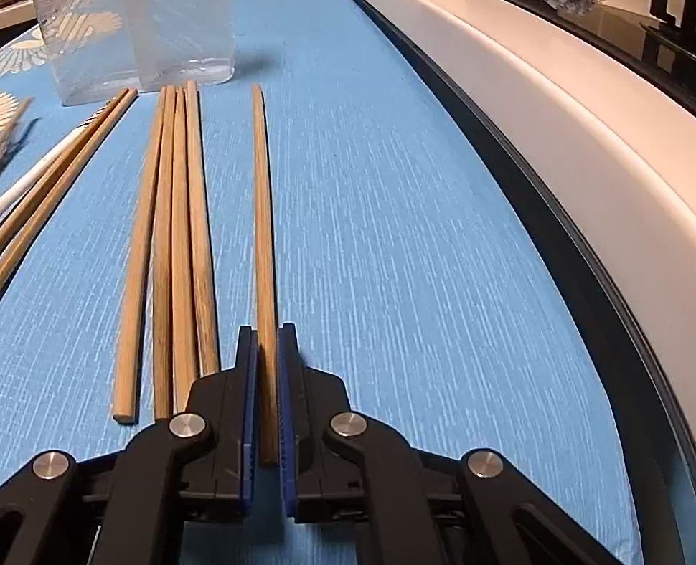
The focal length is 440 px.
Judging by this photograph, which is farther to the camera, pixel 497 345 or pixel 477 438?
pixel 497 345

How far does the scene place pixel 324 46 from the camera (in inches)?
13.61

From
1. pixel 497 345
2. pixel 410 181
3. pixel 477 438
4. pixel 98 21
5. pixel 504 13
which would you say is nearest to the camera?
pixel 477 438

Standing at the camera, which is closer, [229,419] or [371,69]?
[229,419]

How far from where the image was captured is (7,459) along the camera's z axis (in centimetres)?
9.4

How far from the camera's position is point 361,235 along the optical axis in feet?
0.568

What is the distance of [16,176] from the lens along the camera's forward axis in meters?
0.200

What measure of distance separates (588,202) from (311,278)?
0.348 feet

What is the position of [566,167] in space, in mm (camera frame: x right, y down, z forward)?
(87, -41, 153)

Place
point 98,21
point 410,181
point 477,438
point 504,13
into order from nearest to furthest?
1. point 477,438
2. point 410,181
3. point 98,21
4. point 504,13

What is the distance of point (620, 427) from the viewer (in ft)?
0.384

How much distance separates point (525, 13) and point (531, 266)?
24.4 cm

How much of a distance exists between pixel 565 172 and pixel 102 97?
12.13 inches

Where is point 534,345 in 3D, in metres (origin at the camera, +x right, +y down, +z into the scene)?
(0.064, 0.022, 0.140)

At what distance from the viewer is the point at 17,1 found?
825 mm

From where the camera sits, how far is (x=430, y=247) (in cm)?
17.1

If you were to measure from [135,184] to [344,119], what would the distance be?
0.406 ft

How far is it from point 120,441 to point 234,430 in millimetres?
51

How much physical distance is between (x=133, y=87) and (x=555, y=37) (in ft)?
0.980

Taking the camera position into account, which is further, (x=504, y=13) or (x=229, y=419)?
(x=504, y=13)

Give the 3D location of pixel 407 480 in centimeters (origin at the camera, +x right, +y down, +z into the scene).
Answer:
(1.1, 3.3, 6.8)

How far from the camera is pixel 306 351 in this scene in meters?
0.135

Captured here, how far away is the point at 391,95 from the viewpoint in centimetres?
27.2
